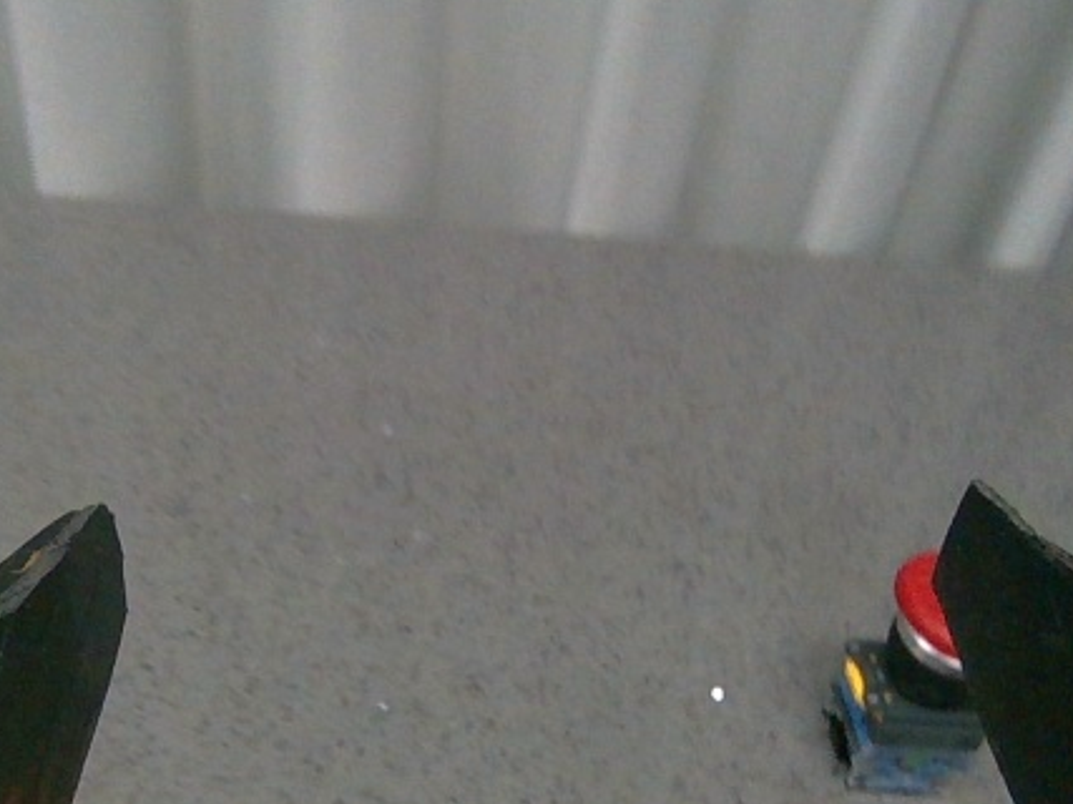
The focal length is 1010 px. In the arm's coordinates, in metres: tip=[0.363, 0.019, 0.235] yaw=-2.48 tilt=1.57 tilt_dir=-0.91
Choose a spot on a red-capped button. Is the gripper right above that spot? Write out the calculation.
Red-capped button: at (908, 684)
Going straight down, the gripper lands: below the picture
Offset right in the picture: about 0.149 m
Offset up in the picture: about 0.123 m
Picture right, in the arm's axes = (cos(yaw), sin(yaw)) = (cos(-2.48), sin(-2.48)) = (-0.789, -0.614)
Picture up, in the arm's axes = (-sin(yaw), cos(yaw)) = (0.614, -0.789)
Move = offset right * picture right + offset up * picture up = 0.149 * (-0.789, -0.614) + 0.123 * (0.614, -0.789) = (-0.042, -0.189) m
New position = tip + move = (0.363, 0.019) + (-0.042, -0.189) = (0.321, -0.170) m
Distance to move = sqrt((-0.042)^2 + (-0.189)^2) = 0.194 m
Lined up (within 0.02 m)? 0.194 >= 0.02, so no
